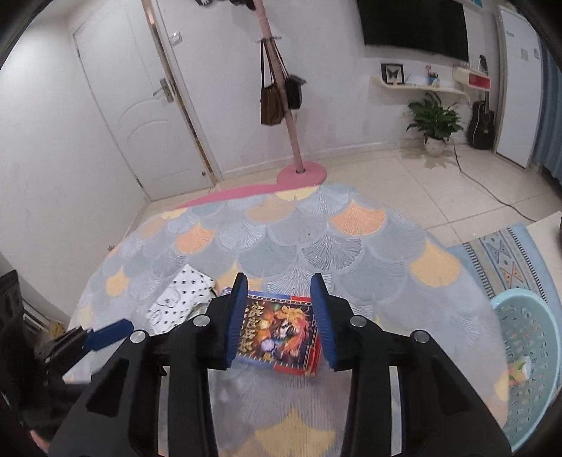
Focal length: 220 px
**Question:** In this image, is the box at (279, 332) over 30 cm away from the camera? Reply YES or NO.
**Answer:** NO

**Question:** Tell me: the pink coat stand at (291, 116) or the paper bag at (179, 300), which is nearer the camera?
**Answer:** paper bag

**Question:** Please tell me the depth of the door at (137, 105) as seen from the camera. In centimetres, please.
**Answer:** 118.5

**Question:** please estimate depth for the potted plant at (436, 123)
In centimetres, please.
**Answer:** 118.0

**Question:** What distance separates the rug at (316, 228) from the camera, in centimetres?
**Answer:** 22.3

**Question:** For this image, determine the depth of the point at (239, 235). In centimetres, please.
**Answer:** 24.4

